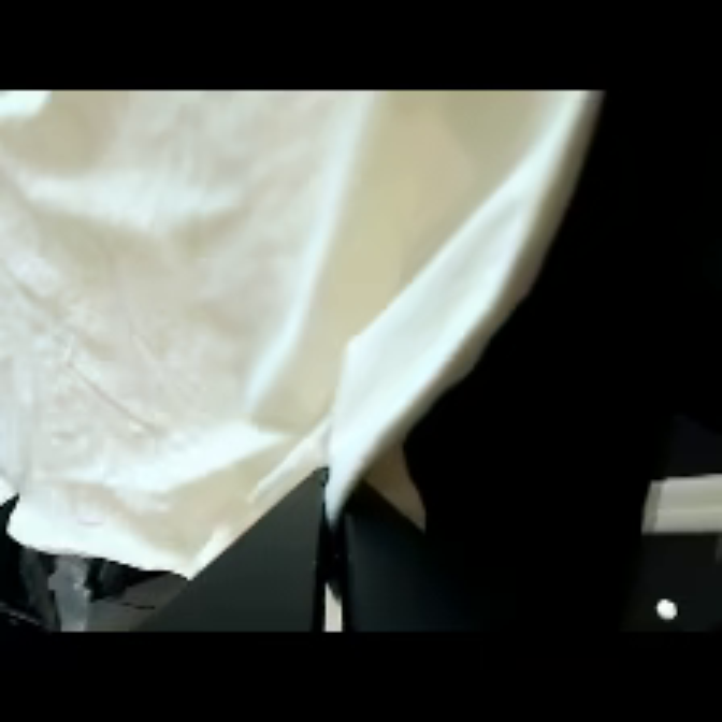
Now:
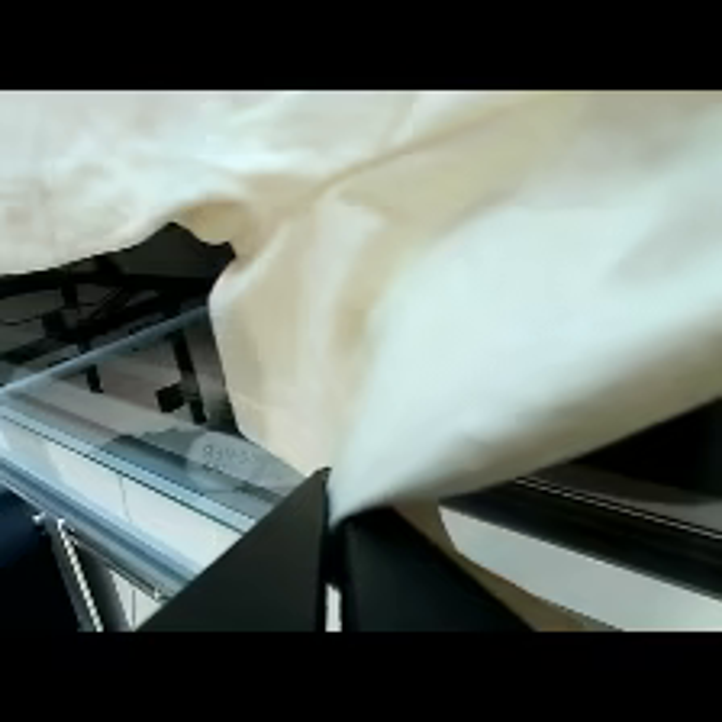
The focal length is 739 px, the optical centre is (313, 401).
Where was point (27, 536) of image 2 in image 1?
out of view
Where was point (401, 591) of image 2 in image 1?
on the gripper
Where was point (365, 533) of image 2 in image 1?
on the gripper
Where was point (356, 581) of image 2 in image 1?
on the gripper
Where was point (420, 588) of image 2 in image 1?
on the gripper
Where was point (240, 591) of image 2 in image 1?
on the gripper
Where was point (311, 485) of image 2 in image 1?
on the gripper
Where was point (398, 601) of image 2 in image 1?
on the gripper
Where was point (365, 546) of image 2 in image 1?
on the gripper
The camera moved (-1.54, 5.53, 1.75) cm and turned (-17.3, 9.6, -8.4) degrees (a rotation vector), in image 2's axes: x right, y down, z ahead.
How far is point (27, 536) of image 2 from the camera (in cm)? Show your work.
Match in image 1: out of view, so can't triangulate
Depth by eye ≈ 59.7 cm
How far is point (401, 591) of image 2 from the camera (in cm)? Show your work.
Match in image 1: it moves with the camera, so can't triangulate
Depth by eye ≈ 10.8 cm
